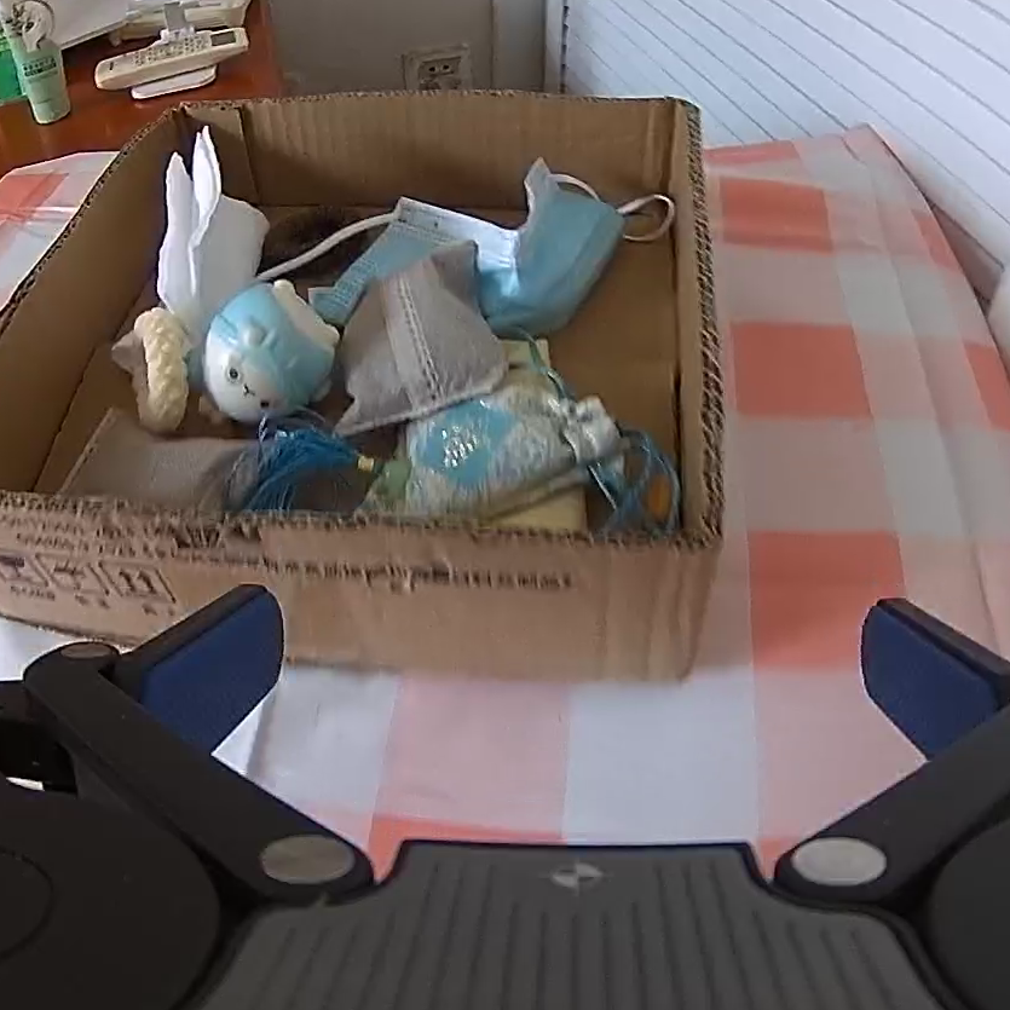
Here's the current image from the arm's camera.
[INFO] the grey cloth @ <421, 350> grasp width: 5.4 centimetres
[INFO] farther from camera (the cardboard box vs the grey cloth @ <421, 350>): the grey cloth
